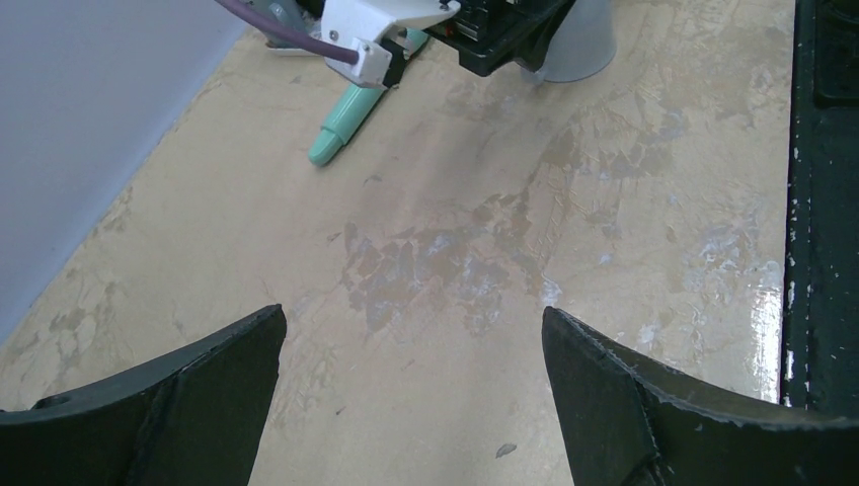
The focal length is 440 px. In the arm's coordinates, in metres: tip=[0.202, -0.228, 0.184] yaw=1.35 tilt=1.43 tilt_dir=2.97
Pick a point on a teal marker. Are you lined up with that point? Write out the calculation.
Teal marker: at (356, 103)
Going straight down, the gripper lands at: (509, 419)
Offset right in the picture ≈ -0.124 m
Offset up in the picture ≈ 0.315 m
Picture right, in the arm's axes = (cos(yaw), sin(yaw)) = (cos(1.35), sin(1.35)) = (0.219, 0.976)
Picture up, in the arm's axes = (-sin(yaw), cos(yaw)) = (-0.976, 0.219)
Move = offset right × picture right + offset up × picture up = -0.124 × (0.219, 0.976) + 0.315 × (-0.976, 0.219) = (-0.335, -0.052) m
Target = tip + move = (0.202, -0.228) + (-0.335, -0.052) = (-0.133, -0.280) m
Length of the move = √((-0.335)² + (-0.052)²) = 0.339 m
Lined up (within 0.02 m)? 0.339 ≥ 0.02, so no
